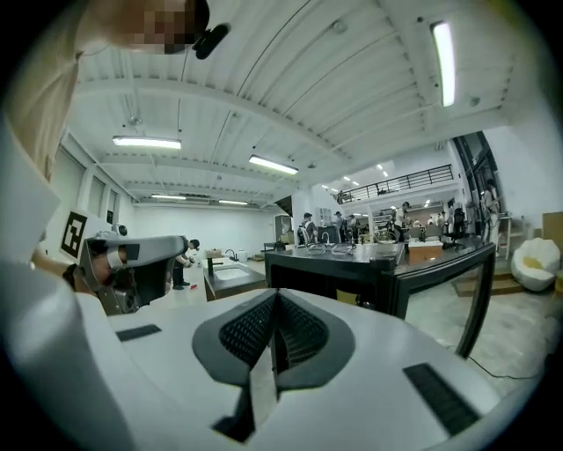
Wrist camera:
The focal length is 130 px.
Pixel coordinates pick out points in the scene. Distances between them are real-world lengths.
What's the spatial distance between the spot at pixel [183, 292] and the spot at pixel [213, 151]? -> 10.4 feet
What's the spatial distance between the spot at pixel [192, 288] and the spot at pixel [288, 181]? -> 13.6 feet
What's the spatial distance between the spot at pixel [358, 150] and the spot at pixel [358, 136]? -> 2.1 feet
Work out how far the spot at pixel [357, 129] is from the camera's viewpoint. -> 6.6 feet
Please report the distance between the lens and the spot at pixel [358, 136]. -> 6.9 feet
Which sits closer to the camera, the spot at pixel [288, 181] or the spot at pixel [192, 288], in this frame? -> the spot at pixel [192, 288]
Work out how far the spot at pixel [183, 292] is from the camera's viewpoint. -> 7.6 feet
